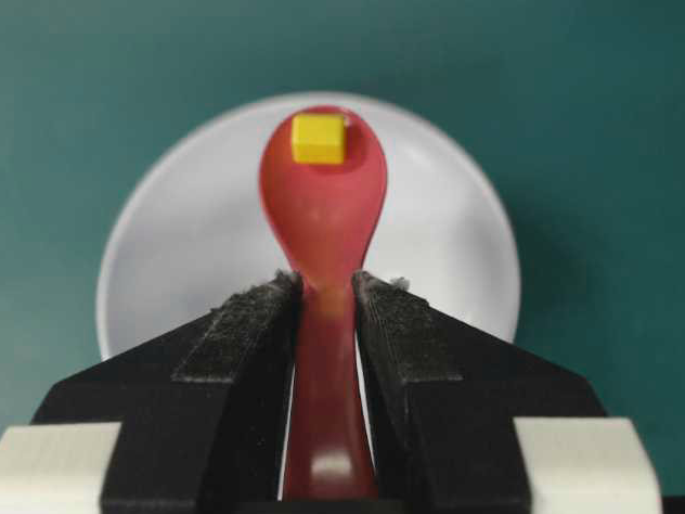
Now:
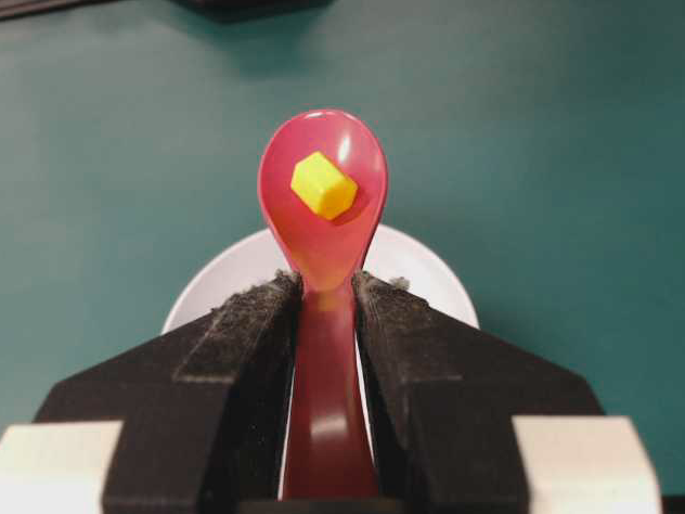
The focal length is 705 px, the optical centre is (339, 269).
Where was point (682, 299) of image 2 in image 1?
out of view
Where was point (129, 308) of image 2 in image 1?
[77, 206]
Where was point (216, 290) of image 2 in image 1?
[174, 197]
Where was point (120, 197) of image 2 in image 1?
[58, 58]
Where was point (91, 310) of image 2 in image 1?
[32, 209]
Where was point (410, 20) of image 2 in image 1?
out of view
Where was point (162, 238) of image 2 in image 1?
[112, 112]
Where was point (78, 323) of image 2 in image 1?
[17, 226]
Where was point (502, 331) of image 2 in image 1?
[538, 232]
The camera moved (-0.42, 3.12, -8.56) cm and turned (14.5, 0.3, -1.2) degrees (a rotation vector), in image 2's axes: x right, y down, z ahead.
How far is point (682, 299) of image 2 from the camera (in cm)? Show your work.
Same point in image 1: out of view, so can't triangulate
Depth by eye: about 40.7 cm
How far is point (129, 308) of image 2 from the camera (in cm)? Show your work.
Same point in image 1: (77, 206)
Lens distortion: small
Without the rotation = (77, 206) rotated by (-14.5, -0.3, 1.2) degrees = (70, 380)
Parallax in y = 380 - 308 = 72 px
Pixels from centre = 380 - 269 = 111 px
Depth = (focal length * move down - pixels from centre * move ahead) / parallax = (705 * 3.12 - 111 * (-8.56)) / 72 = (2199.6 - (-950.16)) / 72 = 3149.76 / 72 = 43.7 cm
